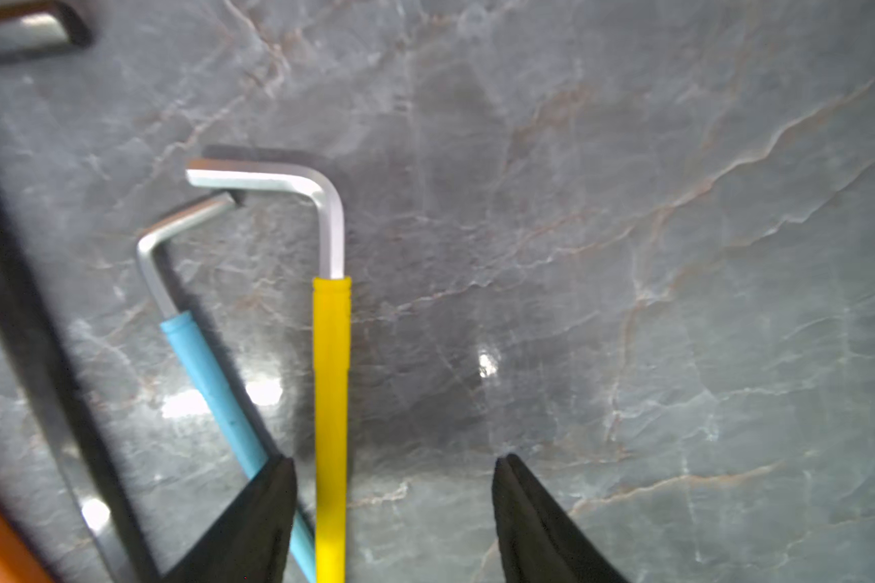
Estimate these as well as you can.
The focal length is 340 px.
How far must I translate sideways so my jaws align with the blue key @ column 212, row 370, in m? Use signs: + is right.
-0.05
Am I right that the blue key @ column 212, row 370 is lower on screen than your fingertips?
no
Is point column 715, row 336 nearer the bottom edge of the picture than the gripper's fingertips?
no
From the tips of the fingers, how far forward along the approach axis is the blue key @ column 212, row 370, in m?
0.01
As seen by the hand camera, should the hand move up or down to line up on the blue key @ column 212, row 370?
up
